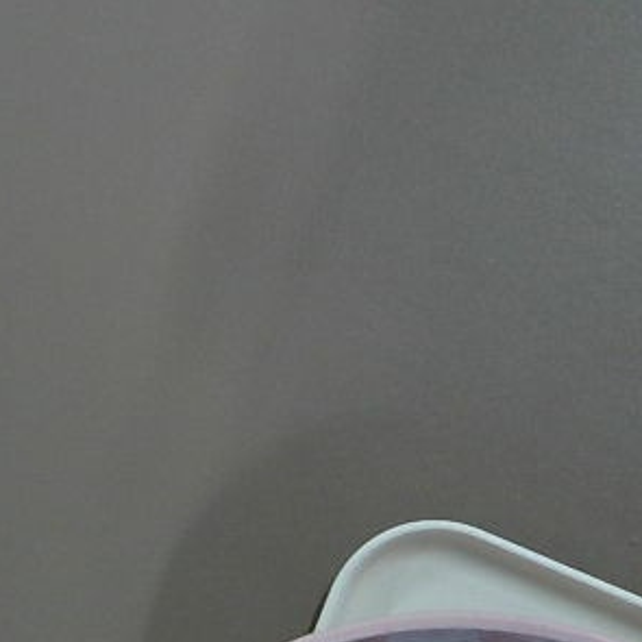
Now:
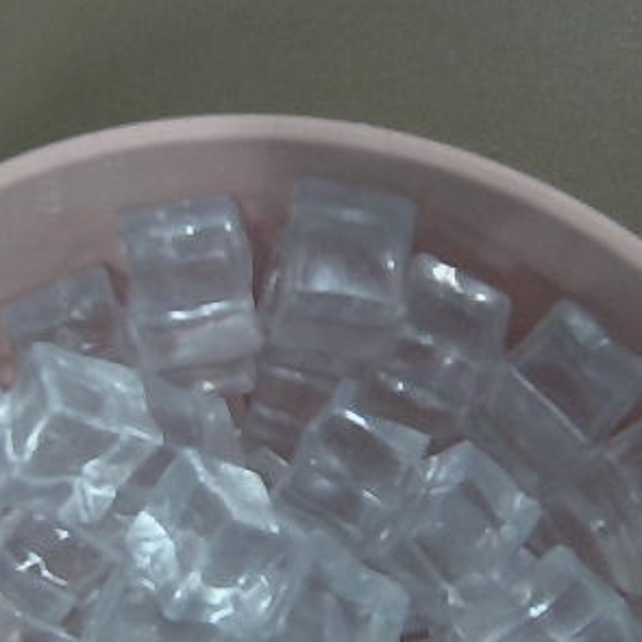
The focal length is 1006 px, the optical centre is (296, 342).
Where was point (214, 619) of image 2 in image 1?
out of view
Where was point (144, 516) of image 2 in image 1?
out of view
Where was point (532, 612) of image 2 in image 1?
out of view
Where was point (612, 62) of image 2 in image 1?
out of view
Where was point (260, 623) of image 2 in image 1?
out of view
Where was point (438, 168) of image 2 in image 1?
out of view
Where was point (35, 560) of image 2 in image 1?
out of view
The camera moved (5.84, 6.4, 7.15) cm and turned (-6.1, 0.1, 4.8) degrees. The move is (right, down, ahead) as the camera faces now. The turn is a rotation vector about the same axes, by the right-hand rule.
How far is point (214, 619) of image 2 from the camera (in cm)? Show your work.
Same point in image 1: out of view, so can't triangulate
Depth by eye ~ 17.9 cm
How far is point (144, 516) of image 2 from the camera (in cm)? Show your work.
Same point in image 1: out of view, so can't triangulate
Depth by eye ~ 18.1 cm
